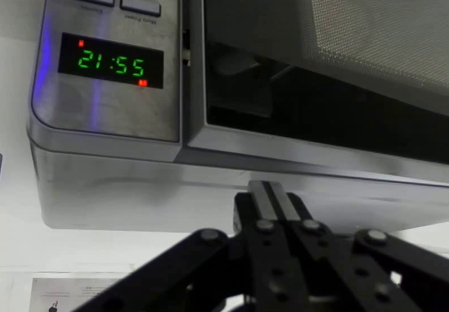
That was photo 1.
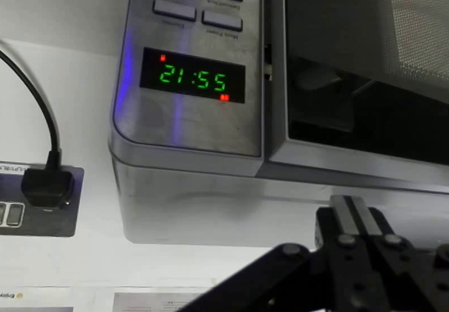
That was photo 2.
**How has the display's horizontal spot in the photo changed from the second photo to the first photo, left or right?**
left

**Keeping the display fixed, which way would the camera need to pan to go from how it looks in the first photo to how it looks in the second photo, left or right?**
left

